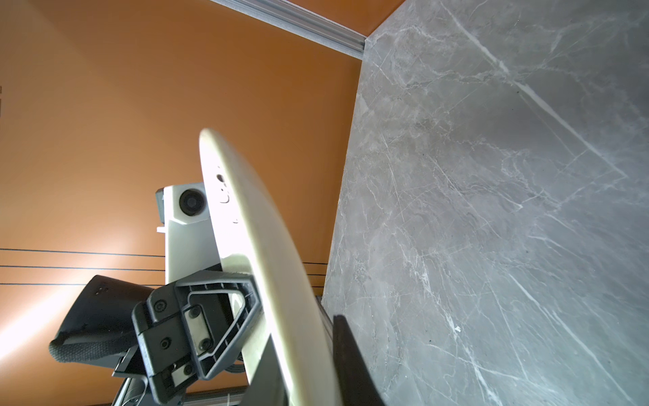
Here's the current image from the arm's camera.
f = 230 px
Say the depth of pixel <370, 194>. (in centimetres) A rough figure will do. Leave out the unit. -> 49
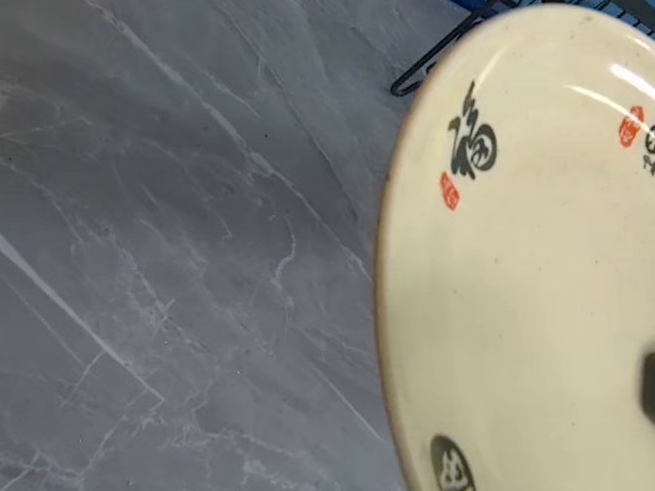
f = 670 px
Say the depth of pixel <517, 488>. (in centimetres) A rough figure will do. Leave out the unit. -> 13
